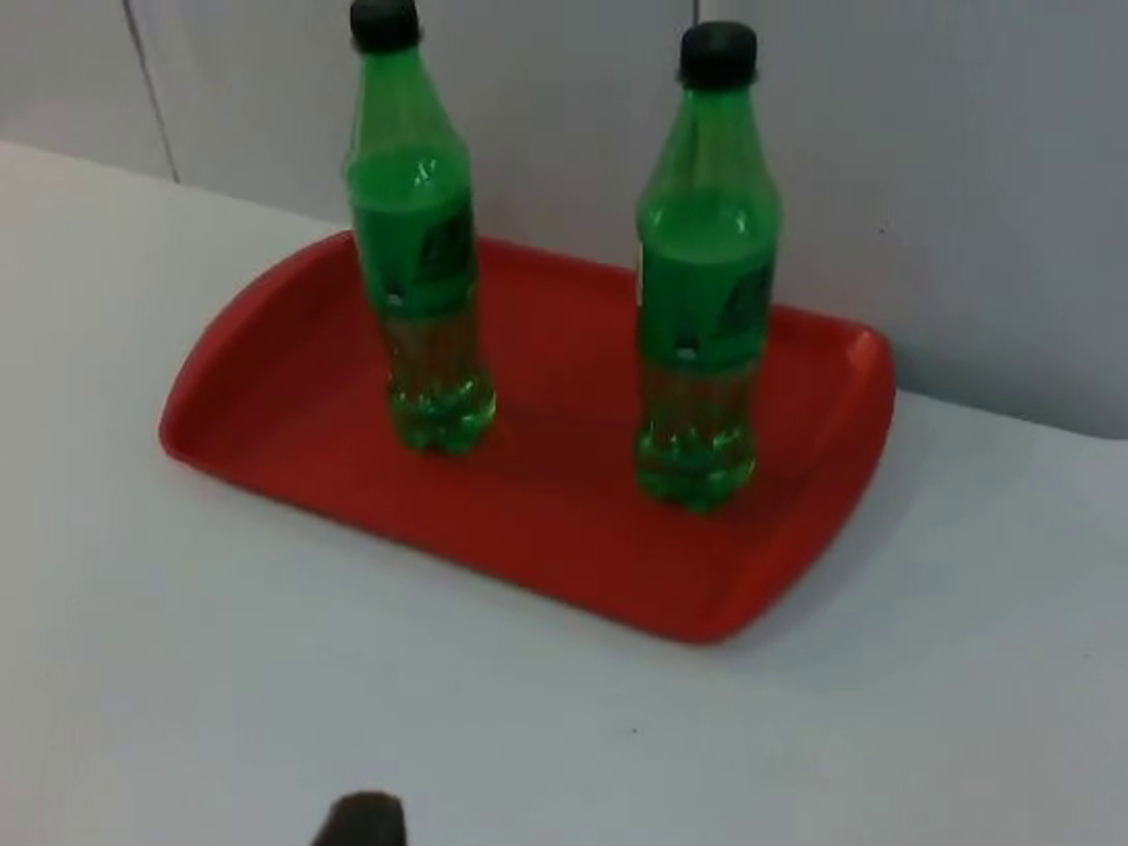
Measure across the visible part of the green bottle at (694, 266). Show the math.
True size: about 5.7 cm
Endpoints: (641, 266), (773, 267)
Size in the image = sqrt((773 - 641)^2 + (267 - 266)^2) = 132 px
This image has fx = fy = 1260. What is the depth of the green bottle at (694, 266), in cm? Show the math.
Depth = focal length * true size / size in the image = 1260 * 5.7 / 132 = 54.4 cm
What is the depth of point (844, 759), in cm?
53.7
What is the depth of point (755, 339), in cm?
57.6
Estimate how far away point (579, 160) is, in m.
0.74
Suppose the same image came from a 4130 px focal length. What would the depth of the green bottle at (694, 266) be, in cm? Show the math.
Depth = focal length * true size / size in the image = 4130 * 5.7 / 132 = 178.3 cm
